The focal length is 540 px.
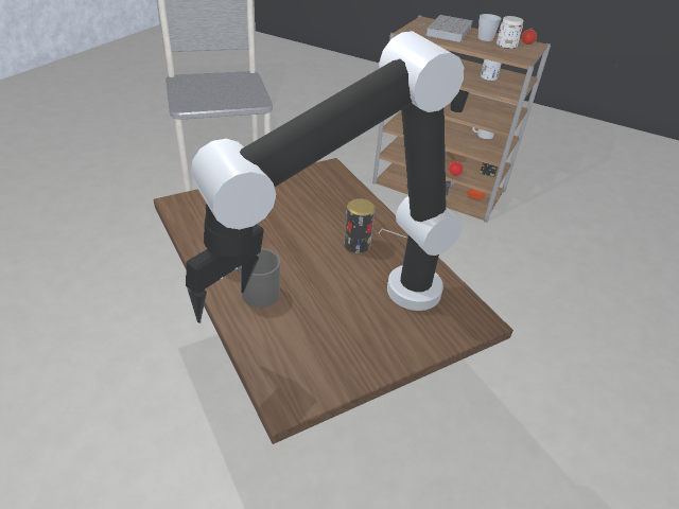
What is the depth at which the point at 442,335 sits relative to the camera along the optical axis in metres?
1.13

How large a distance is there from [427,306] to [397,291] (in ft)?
0.24

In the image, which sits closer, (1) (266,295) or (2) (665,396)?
(1) (266,295)

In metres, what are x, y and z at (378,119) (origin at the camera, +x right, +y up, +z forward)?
(0.059, 0.206, 0.820)

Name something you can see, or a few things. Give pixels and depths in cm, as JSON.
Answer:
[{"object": "mug", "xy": [263, 284], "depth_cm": 111.6}, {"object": "can", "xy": [359, 225], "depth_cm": 125.6}]

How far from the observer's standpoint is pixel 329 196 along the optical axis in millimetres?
1498

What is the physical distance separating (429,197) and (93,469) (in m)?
1.24

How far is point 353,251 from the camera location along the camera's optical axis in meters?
1.31

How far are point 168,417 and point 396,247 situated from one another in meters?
0.92

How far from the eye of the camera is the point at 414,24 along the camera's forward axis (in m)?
2.41

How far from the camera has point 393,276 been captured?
1.21 metres

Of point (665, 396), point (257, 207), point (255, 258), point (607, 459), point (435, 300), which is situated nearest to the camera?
point (257, 207)

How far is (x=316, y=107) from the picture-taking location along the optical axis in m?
0.80

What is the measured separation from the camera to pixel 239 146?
0.79m

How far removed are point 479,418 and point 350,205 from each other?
0.91m

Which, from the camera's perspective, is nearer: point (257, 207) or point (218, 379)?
point (257, 207)

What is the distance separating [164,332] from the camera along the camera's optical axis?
1936mm

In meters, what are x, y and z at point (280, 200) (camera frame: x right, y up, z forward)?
(-0.160, 0.146, 1.467)
